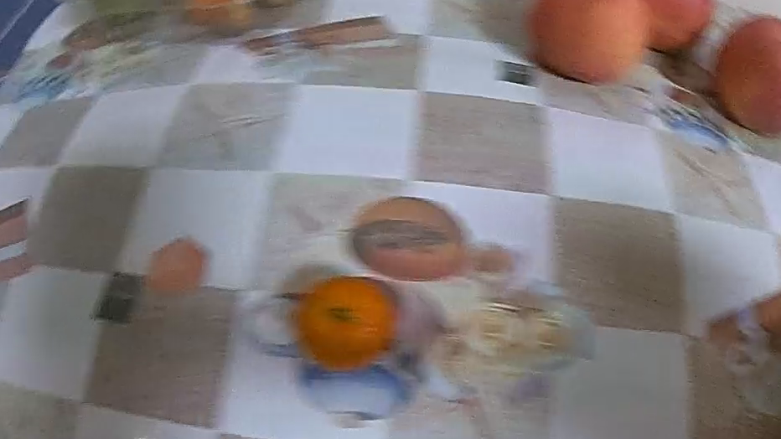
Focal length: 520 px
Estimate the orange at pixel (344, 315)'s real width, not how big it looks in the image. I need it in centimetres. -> 3.7 cm wide.
